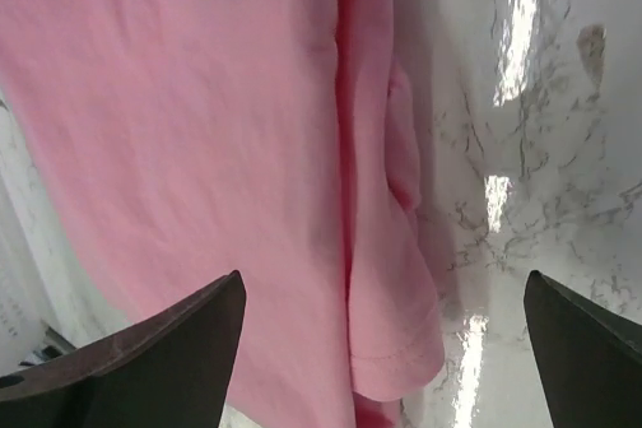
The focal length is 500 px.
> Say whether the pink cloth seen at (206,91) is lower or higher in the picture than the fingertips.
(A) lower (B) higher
(B)
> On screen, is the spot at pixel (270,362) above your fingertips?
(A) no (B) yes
(A)
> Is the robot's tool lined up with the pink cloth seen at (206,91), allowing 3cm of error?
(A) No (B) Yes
(A)
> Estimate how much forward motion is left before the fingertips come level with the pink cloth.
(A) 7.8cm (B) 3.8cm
(A)
